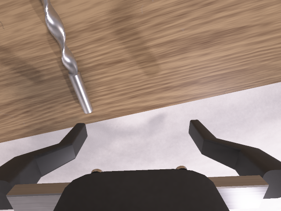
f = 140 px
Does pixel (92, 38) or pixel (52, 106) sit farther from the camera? pixel (52, 106)
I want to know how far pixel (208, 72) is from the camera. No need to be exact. 0.12 m
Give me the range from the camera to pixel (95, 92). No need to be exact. 0.13 m
